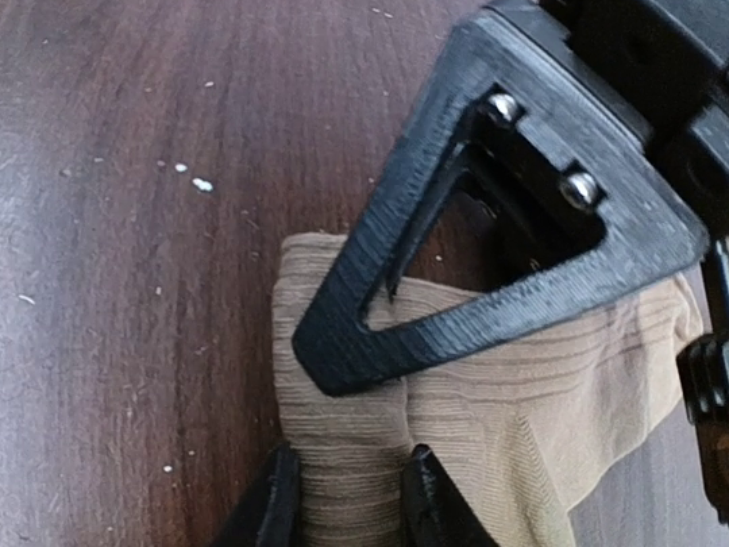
forward reach from the gripper tips to the beige sock: 1 in
left or right from the gripper to the beige sock: right
